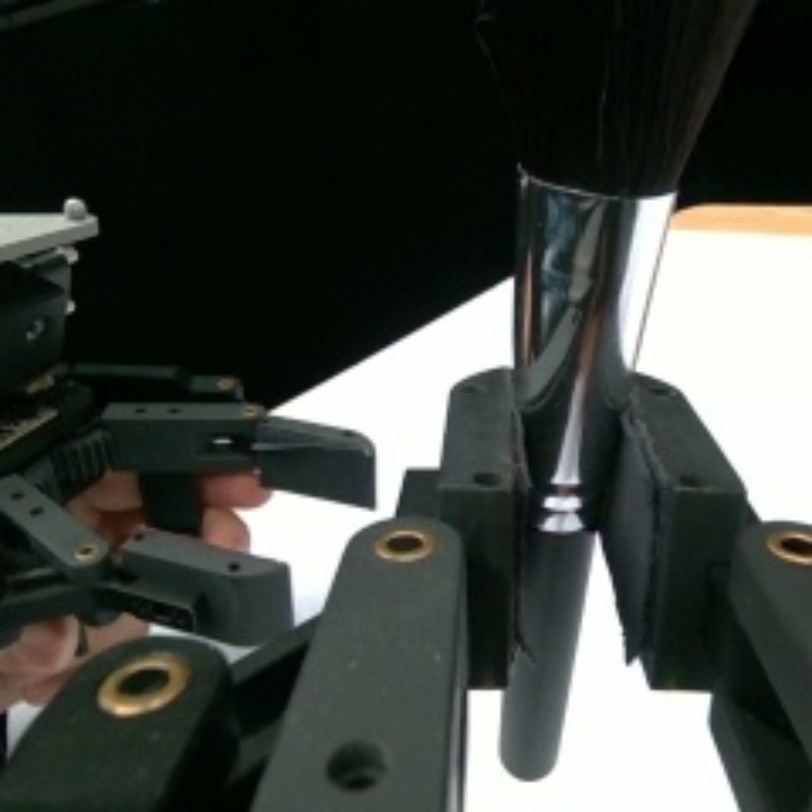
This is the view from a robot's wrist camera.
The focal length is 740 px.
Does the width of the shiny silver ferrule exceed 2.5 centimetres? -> no
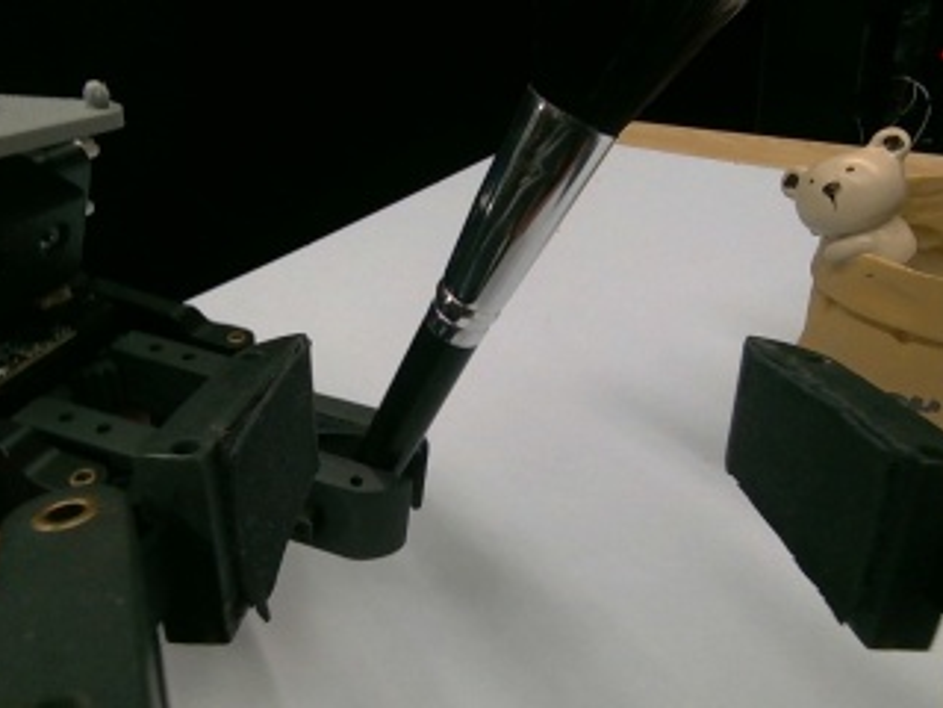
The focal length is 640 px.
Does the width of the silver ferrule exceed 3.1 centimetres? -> no
